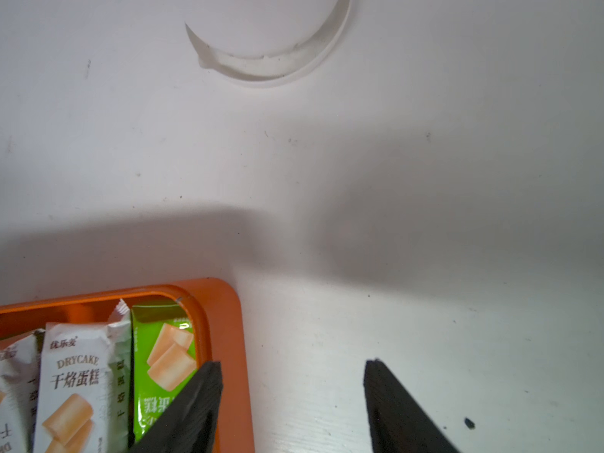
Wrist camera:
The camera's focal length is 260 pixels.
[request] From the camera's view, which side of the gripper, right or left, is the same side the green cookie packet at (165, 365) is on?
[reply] Left.
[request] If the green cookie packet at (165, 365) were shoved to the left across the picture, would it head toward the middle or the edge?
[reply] The edge.
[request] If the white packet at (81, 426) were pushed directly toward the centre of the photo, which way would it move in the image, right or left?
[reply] Right.
